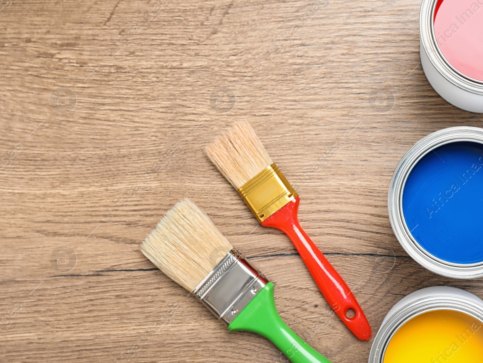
Please estimate the real-world length of the red brush handle located at (321,270), taking its longest visible dimension. In mm, please. Answer in a sentence.
Answer:
It's about 122 millimetres long.
I'd like the real length of the paint brush located at (281,212), please. In mm, please. Tell me briefly.
Answer:
Maybe 195 millimetres.
Does the paint brush located at (281,212) have a width larger than 10 millimetres?
Answer:
yes
